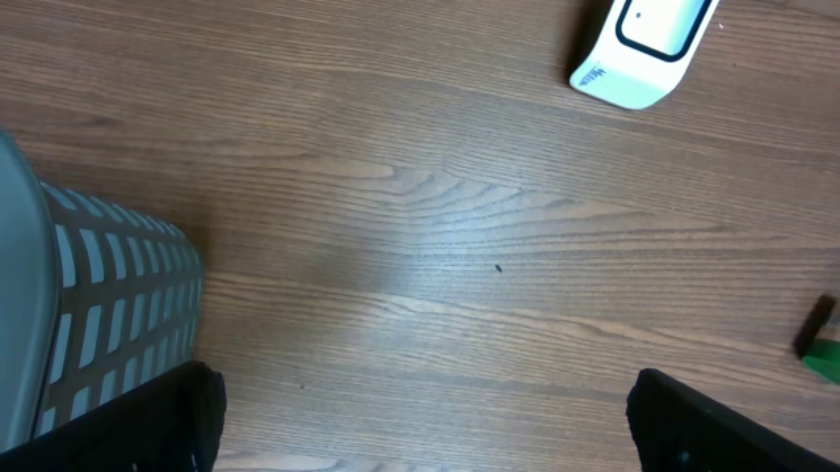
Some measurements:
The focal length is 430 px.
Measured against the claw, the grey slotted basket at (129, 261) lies left.
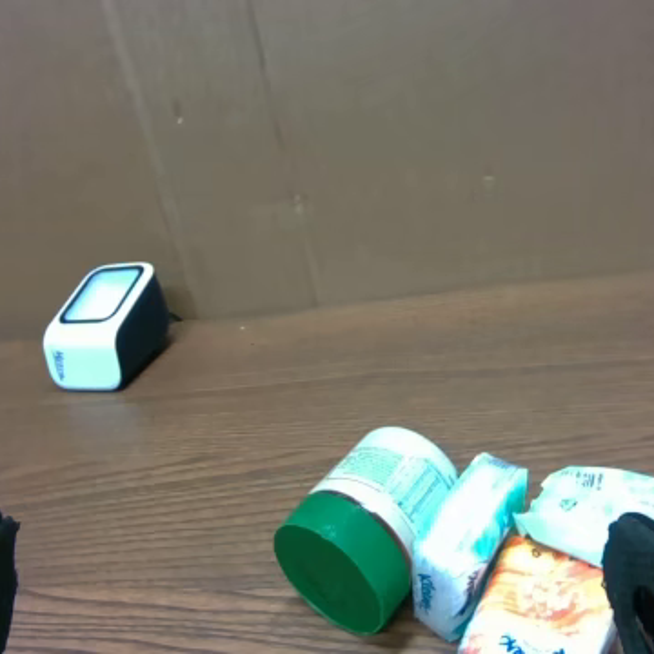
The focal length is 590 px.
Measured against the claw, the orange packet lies right.
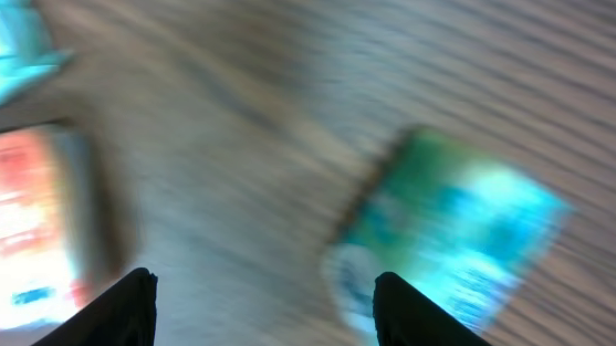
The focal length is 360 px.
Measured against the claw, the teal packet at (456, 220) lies right.
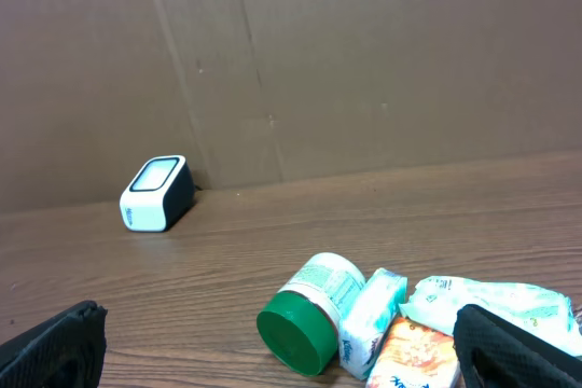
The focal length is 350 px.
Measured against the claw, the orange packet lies right.
